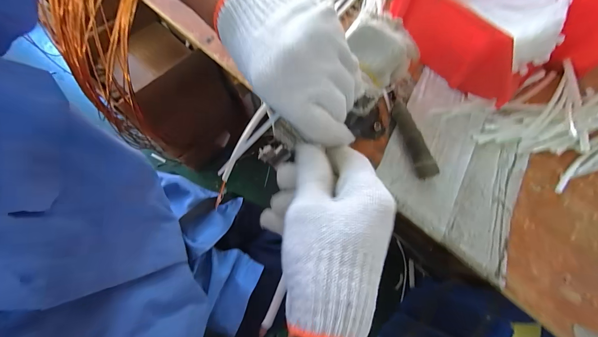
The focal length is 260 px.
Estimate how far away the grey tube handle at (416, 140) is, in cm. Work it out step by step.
Edges: (393, 101), (431, 177)
Real size ≈ 12.8 cm
Size in the image = √((431 - 393)² + (177 - 101)²) = 85 px
Distance from the camera = focal length · real size / size in the image = 260 · 12.8 / 85 = 39.2 cm
